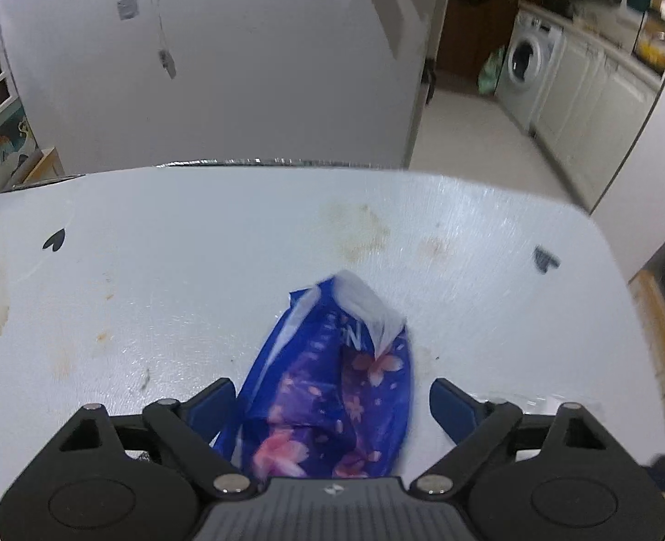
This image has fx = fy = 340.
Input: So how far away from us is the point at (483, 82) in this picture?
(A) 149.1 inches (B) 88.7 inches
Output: (B) 88.7 inches
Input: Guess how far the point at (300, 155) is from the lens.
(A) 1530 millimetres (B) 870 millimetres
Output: (B) 870 millimetres
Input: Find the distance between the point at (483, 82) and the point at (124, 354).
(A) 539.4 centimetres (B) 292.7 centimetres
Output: (B) 292.7 centimetres
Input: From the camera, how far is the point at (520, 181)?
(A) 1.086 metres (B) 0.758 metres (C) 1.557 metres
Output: (C) 1.557 metres
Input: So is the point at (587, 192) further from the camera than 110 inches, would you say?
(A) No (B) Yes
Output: (A) No
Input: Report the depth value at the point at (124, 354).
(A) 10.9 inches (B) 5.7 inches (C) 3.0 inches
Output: (B) 5.7 inches
